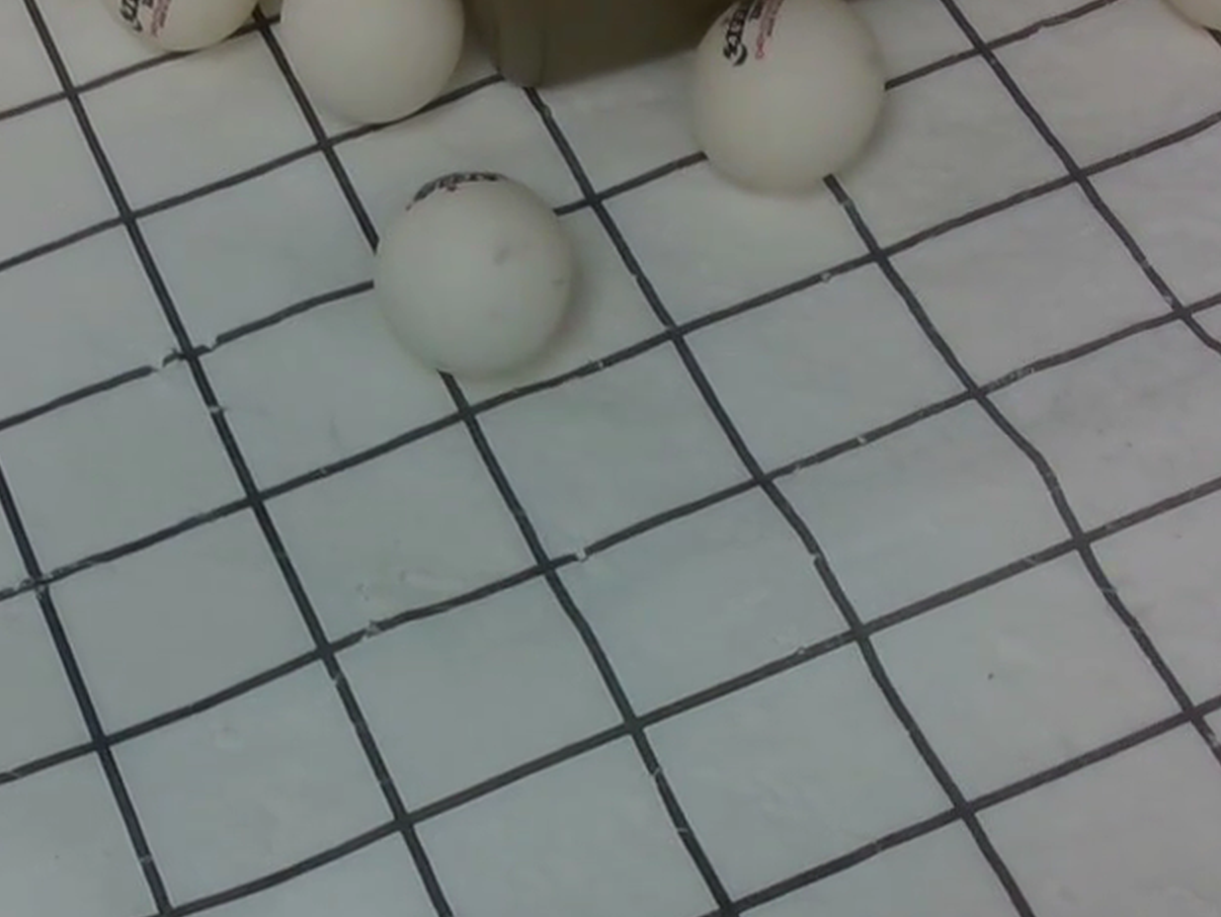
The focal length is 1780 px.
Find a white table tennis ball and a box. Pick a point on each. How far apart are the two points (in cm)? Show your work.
White table tennis ball: pixel (787, 56), depth ≈ 36.1 cm
Box: pixel (532, 22), depth ≈ 37.9 cm
Offset across the image ≈ 5.1 cm
Depth offset = 37.9 − 36.1 = 1.8 cm
Straight-line distance = √(offset across the image² + depth offset²) = √(5.1² + 1.8²) = 5.4 cm
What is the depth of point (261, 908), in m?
0.333
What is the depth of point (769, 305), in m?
0.380
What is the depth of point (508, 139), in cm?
40.2
